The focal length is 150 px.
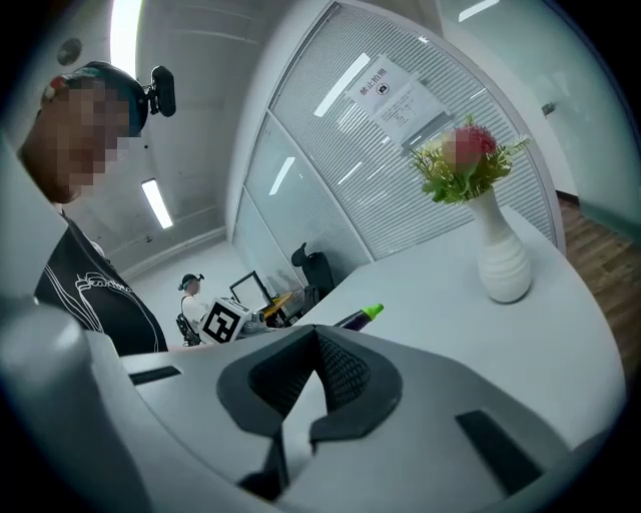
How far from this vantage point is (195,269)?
10.045ft

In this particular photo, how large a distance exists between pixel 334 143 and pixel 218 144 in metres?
2.470

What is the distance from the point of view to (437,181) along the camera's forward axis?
19.0 cm

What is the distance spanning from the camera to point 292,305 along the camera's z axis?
7.931 ft

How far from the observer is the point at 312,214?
130.9 cm

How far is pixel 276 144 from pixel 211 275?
3.368m

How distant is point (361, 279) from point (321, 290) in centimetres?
52.9

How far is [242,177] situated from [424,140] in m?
2.105

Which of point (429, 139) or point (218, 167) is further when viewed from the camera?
point (218, 167)

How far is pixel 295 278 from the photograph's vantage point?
2001 mm

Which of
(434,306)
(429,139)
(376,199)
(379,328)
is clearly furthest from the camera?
(376,199)

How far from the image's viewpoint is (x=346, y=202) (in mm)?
1044

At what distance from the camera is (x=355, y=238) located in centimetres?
111.8

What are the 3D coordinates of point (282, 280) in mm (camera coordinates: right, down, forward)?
(-589, 408, 2329)

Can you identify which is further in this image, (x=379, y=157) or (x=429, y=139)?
(x=379, y=157)

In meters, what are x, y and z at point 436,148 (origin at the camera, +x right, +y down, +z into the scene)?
(0.165, -0.151, 0.159)

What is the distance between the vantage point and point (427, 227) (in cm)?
74.2

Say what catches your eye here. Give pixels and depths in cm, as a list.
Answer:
- eggplant [356,319]: 21.8 cm
